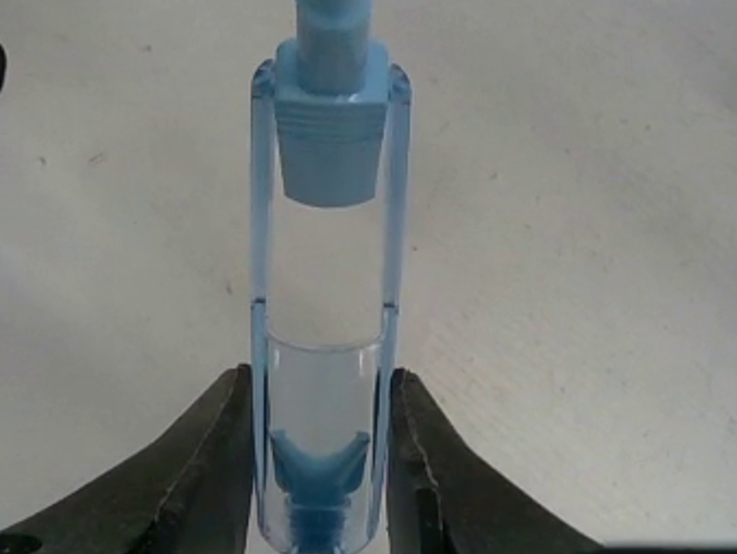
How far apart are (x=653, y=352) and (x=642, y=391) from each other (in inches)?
0.55

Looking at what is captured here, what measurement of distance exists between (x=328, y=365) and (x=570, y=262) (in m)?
0.168

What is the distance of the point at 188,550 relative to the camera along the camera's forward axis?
0.086 meters

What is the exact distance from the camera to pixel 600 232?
0.972ft

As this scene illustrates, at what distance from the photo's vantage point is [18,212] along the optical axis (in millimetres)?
292

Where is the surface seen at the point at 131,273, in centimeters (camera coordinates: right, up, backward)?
(-8.0, 0.1, -28.8)

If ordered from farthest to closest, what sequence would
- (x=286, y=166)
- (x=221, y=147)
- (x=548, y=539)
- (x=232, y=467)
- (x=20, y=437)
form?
(x=221, y=147) > (x=20, y=437) > (x=286, y=166) > (x=232, y=467) > (x=548, y=539)

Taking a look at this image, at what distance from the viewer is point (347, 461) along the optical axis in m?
0.148

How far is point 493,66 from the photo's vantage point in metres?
0.309

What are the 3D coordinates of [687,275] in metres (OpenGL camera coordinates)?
(0.109, 0.000, -0.293)

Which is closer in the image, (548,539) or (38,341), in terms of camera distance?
(548,539)

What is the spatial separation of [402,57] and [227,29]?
6.4cm

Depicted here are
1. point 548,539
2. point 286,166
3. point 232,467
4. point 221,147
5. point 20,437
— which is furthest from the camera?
point 221,147

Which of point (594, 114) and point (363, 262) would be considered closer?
point (363, 262)

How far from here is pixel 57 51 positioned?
1.005ft

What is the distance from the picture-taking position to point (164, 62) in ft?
1.006

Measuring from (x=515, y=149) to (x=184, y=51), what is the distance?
12.3cm

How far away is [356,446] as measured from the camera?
0.149 meters

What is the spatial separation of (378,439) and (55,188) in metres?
0.189

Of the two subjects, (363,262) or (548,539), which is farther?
(363,262)

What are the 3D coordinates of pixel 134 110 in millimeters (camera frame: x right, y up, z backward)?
(-83, 59, -302)

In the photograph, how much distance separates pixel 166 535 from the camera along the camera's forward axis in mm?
79

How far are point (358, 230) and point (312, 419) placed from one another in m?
0.033
